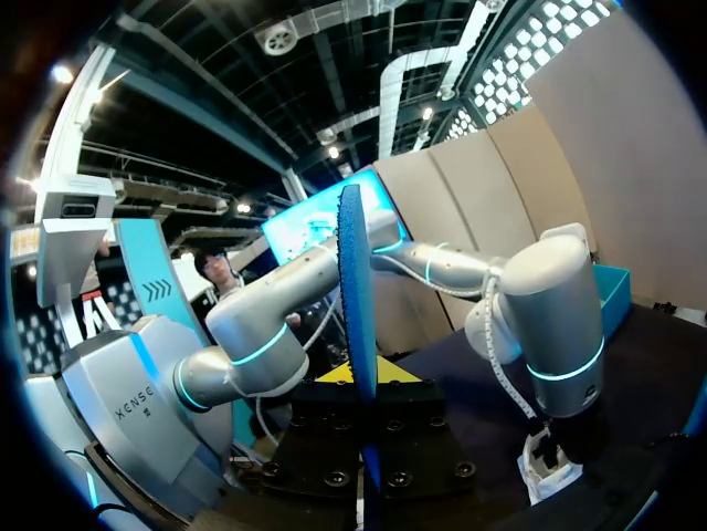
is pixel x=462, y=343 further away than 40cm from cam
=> Yes.
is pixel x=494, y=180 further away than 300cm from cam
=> No.
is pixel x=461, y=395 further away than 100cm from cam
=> No.
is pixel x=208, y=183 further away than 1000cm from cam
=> No.
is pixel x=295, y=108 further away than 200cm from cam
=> Yes.
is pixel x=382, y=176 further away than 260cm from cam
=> No.
